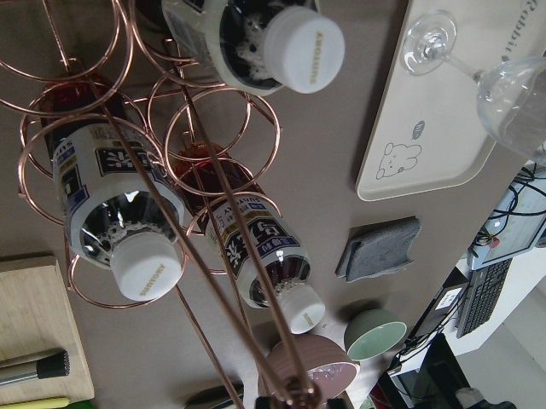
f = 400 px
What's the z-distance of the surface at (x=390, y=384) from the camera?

115 cm

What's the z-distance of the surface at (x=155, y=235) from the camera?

23 cm

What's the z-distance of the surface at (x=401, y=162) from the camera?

55 cm

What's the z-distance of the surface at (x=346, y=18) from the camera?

38 cm

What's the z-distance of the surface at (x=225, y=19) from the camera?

18 cm

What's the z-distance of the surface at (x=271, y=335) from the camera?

75 cm

